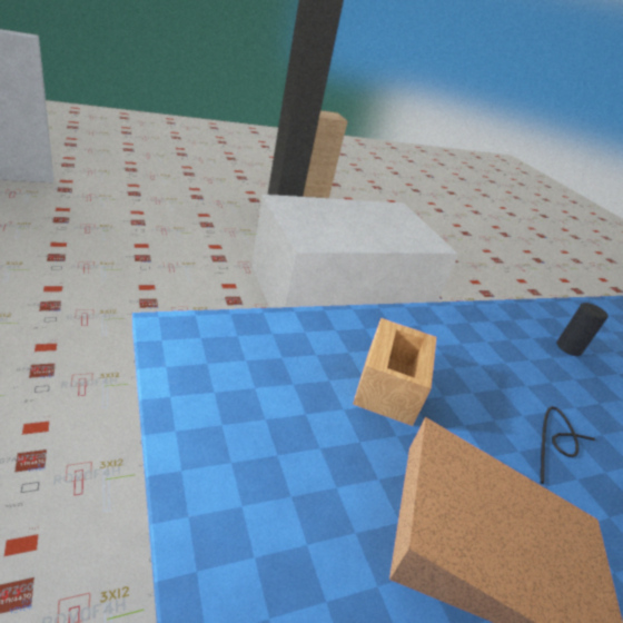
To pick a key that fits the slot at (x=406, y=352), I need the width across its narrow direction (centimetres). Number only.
3.7
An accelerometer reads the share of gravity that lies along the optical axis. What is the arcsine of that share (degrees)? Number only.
35
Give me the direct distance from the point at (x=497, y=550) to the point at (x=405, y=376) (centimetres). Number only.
18.7
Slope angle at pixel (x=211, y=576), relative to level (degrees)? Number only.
0
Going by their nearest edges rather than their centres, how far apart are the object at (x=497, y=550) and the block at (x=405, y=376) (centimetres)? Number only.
3.5
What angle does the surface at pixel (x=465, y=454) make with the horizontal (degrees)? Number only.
14
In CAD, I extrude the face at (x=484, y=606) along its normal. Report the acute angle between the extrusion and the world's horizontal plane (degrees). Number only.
0
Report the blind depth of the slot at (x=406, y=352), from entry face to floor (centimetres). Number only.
4.7
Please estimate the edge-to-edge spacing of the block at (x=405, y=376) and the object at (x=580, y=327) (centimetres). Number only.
28.0
